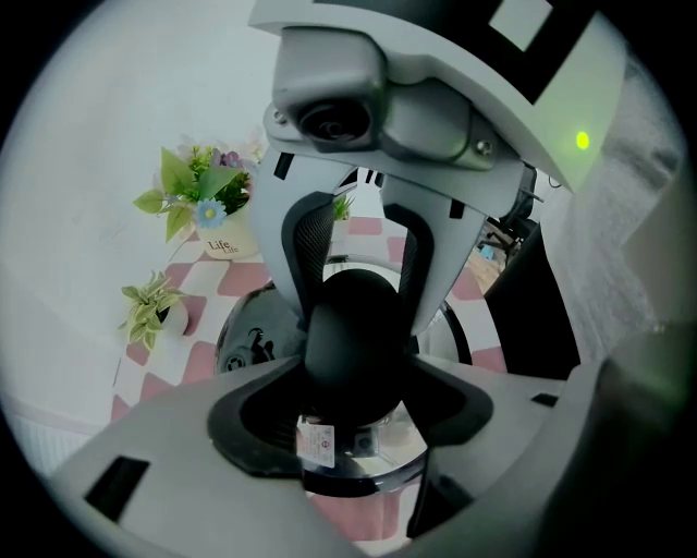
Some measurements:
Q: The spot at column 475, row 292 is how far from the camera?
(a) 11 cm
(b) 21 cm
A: (b) 21 cm
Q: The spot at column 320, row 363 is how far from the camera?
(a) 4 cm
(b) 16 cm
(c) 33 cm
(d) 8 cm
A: (d) 8 cm
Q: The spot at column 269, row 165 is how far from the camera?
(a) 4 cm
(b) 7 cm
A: (b) 7 cm
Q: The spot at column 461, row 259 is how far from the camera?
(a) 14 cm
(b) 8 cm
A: (b) 8 cm
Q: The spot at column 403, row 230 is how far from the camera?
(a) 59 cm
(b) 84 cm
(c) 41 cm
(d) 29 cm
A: (d) 29 cm
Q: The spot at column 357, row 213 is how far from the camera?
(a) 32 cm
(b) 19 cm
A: (a) 32 cm
